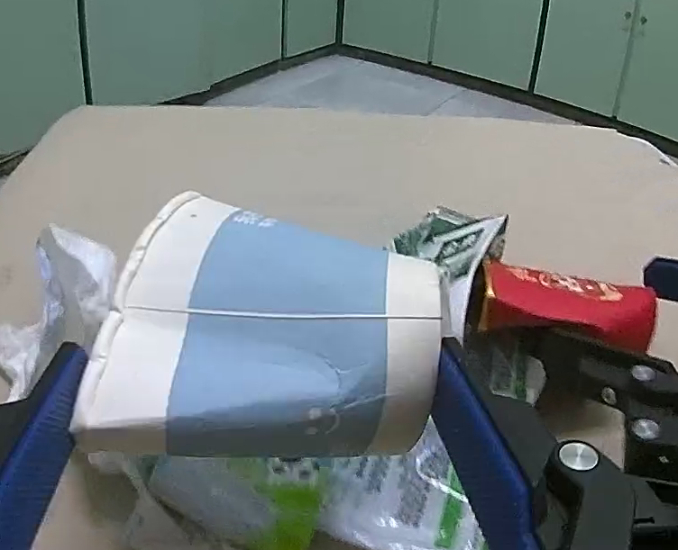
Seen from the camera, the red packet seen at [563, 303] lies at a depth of 19.8 cm.
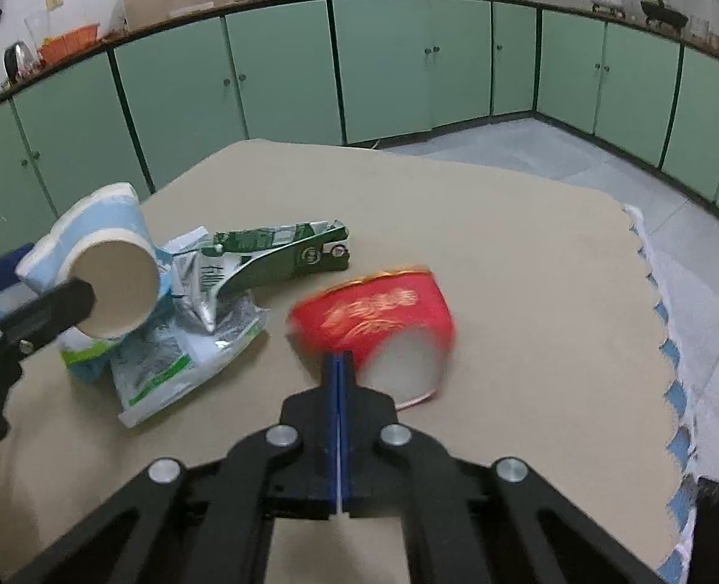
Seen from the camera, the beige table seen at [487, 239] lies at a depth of 29.8 cm.
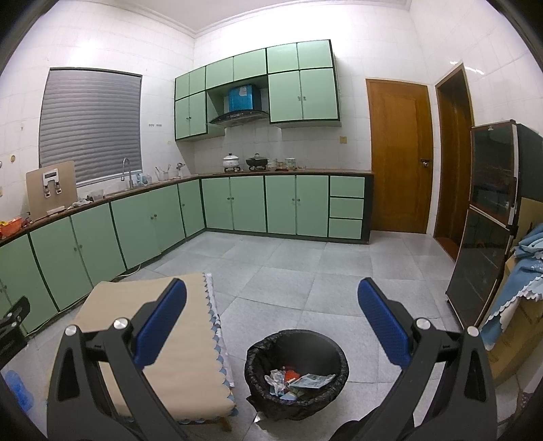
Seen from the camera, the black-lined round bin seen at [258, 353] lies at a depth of 63.6 cm.
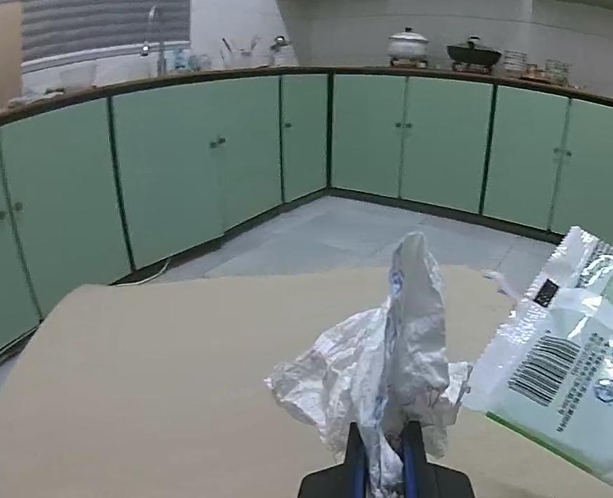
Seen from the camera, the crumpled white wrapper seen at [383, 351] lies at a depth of 11.3 cm.
